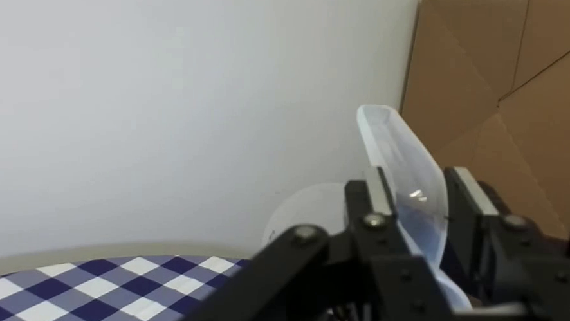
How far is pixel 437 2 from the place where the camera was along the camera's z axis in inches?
46.97

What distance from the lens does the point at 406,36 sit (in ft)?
3.909

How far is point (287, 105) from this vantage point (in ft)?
3.226

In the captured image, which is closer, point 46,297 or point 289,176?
point 46,297

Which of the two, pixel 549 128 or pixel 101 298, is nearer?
pixel 101 298

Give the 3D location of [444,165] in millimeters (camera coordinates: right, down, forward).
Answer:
(426, 12, 1230)

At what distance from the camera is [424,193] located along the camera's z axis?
16.7 cm

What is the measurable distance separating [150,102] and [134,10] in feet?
0.474

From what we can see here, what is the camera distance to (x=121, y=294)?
27.65 inches

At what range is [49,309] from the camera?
652 millimetres

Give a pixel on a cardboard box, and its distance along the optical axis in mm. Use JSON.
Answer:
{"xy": [532, 94], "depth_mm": 1050}

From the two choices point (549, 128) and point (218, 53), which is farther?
point (549, 128)

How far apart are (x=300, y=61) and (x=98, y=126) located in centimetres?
42.1

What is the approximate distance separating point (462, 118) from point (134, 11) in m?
0.827

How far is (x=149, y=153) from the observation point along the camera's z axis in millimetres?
808

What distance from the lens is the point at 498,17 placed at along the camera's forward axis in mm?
1085

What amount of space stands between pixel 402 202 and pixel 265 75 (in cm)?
78.0

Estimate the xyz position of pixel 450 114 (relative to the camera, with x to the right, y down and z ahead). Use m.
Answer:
(0.433, -0.121, 1.199)
